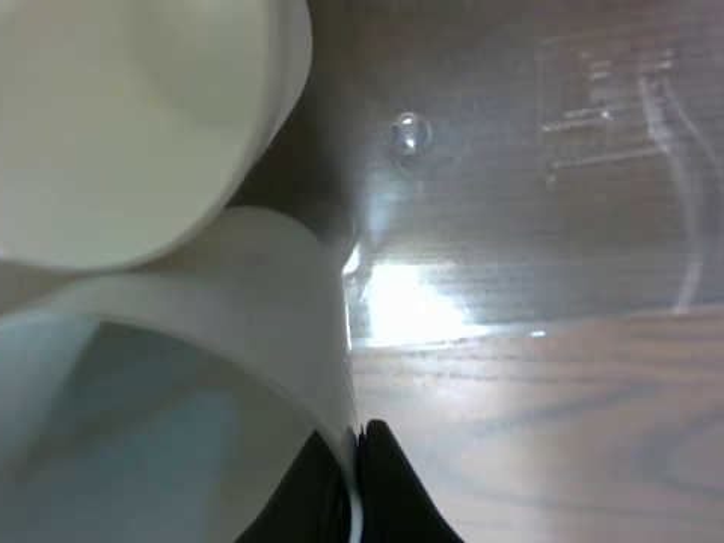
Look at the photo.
Operator: Depth to the surface at (368, 208), please. (Unit: cm) No need to be exact. Return JSON.
Robot: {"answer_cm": 17}
Operator: At what distance from the camera does the surface at (429, 186) appear? (Unit: cm) No need to be exact. Return JSON.
Robot: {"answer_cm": 16}
Operator: Estimate depth: the surface at (0, 388). (Unit: cm) No need to be exact. Return JSON.
Robot: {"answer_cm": 10}
Operator: the depth at the surface at (687, 115)? (Unit: cm) No need to be exact. Return JSON.
Robot: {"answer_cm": 15}
Operator: What's the camera depth reading for the surface at (329, 153)? (Unit: cm) No need to be exact. Return JSON.
Robot: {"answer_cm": 16}
